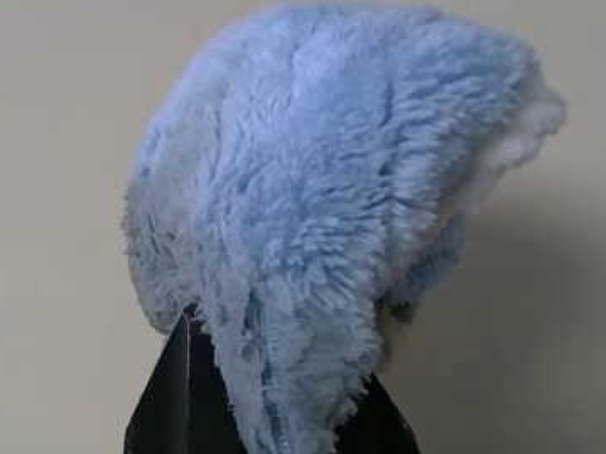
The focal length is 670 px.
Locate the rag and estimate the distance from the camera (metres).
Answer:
(328,218), 0.086 metres

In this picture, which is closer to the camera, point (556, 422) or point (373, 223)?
point (373, 223)

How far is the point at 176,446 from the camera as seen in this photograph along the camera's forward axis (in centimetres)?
8.2

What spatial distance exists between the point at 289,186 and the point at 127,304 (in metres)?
0.196

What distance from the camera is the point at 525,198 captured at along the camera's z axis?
243mm

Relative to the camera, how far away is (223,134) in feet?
0.335

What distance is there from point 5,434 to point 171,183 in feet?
0.648

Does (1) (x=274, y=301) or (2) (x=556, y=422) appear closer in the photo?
(1) (x=274, y=301)

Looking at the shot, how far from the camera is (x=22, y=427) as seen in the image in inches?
9.91

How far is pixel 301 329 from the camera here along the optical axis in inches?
3.25

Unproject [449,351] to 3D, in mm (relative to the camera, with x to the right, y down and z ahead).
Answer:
(47, 41, 222)

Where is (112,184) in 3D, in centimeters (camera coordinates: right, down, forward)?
(-8.9, -2.0, 30.5)

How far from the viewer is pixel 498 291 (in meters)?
0.229

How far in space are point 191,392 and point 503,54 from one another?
64 mm

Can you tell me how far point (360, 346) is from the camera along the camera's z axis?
8.4 centimetres

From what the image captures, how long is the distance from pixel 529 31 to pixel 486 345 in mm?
130

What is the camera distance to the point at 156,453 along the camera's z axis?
0.083m
